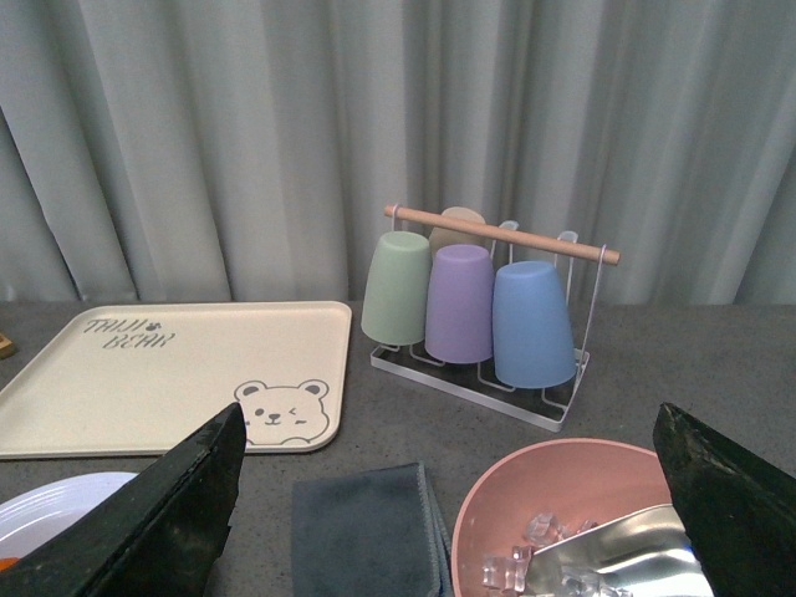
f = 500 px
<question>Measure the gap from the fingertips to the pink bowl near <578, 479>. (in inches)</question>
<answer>12.4 in.</answer>
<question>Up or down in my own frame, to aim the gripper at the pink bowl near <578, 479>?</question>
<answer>Down.</answer>
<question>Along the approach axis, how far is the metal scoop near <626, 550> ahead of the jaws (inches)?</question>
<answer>4.7 in.</answer>
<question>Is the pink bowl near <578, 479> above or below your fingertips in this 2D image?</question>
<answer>Below.</answer>
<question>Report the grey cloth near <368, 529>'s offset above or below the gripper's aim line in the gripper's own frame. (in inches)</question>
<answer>Down: 11.4 in.</answer>
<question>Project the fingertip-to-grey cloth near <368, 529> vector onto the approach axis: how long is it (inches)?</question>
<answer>7.1 in.</answer>
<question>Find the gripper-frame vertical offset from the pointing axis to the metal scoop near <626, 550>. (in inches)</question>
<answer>Down: 8.8 in.</answer>
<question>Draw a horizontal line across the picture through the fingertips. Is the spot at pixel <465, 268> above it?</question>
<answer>Yes.</answer>
